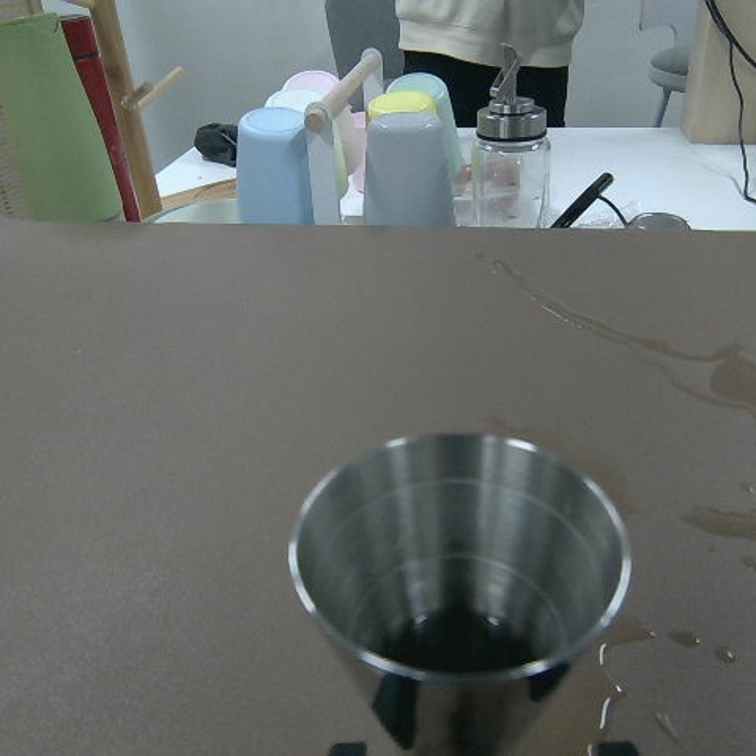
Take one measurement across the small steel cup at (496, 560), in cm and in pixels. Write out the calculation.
True size ≈ 4.4 cm
Endpoints: (343, 661), (602, 491)
Size in pixels = √((602 − 343)² + (661 − 491)²) = 310 px
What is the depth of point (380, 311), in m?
0.411
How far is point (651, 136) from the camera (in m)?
1.077
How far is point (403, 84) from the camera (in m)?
0.644
